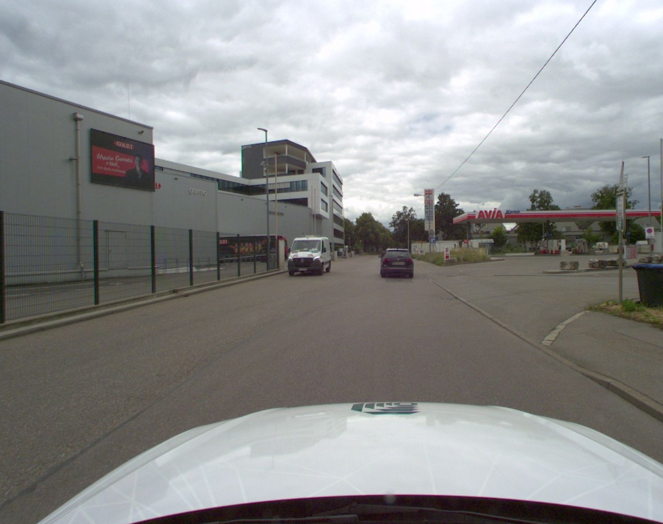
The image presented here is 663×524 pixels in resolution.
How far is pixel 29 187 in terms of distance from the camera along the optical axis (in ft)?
71.4

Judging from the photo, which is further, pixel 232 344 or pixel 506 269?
pixel 506 269

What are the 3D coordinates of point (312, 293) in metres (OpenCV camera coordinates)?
(-0.57, 1.09, 14.43)

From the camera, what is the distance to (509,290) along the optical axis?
14.1 meters

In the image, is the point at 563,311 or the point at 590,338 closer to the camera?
the point at 590,338

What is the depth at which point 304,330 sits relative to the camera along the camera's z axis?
7927 millimetres

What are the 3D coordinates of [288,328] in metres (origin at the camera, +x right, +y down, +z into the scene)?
(-0.78, 1.27, 8.12)

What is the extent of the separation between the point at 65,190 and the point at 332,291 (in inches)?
667

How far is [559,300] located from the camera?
36.1ft

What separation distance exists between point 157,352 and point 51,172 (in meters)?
20.6

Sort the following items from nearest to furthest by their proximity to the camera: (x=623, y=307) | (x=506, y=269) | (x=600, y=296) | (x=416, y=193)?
(x=623, y=307)
(x=600, y=296)
(x=506, y=269)
(x=416, y=193)

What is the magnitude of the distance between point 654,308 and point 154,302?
12624mm

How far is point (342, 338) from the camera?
713 cm

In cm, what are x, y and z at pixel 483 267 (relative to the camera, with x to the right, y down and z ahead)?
(1126, 40, 2872)

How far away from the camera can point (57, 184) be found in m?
22.9

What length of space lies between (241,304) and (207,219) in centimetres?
3769

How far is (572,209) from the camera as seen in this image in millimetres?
45749

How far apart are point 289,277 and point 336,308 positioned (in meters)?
12.5

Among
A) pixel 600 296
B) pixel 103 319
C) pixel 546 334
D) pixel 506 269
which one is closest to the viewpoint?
pixel 546 334

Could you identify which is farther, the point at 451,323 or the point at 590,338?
the point at 451,323

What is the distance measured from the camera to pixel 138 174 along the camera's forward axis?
26.8 metres

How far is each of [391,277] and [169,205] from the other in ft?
96.1

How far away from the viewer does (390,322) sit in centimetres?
864
